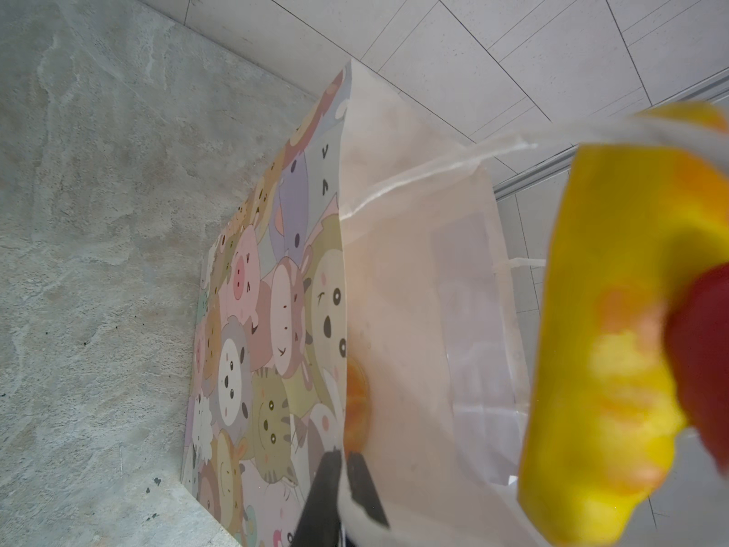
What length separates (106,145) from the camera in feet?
0.962

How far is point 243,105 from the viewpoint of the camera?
0.419 metres

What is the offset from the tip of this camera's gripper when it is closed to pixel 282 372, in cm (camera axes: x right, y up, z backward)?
(-2.6, 1.7, -3.1)

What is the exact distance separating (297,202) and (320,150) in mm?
22

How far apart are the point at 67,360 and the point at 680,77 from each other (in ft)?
3.271

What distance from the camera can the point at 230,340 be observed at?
0.603 ft

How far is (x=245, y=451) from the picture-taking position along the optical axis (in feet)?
0.483

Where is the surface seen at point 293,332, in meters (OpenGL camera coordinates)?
(-0.029, -0.022, -0.119)

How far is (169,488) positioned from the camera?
257 mm

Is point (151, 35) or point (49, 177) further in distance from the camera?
point (151, 35)

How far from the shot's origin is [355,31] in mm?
461

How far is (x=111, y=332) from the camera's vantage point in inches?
10.16

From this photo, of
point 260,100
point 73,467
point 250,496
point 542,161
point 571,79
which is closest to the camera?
point 250,496

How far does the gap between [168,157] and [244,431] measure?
31.1cm

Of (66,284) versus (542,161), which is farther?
(542,161)

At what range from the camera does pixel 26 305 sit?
0.226 metres

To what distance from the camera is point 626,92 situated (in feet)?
2.101

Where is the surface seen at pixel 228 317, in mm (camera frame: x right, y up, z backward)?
(-91, -28, -194)

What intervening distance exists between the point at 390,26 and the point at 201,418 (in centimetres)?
52.9

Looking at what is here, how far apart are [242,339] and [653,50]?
2.526ft

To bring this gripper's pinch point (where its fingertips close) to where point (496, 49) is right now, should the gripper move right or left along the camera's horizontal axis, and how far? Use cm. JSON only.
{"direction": "right", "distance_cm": 21.8}

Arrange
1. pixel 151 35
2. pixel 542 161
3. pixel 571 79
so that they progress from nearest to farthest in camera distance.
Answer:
pixel 151 35
pixel 571 79
pixel 542 161

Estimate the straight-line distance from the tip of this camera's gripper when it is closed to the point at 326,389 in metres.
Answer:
0.021

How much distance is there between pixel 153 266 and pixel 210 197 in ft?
0.335

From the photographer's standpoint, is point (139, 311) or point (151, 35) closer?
point (139, 311)

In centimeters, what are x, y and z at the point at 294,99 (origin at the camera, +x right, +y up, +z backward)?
(-11.5, 25.8, -49.2)

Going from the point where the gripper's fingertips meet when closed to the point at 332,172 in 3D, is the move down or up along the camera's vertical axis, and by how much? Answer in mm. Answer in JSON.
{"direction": "up", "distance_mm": 88}
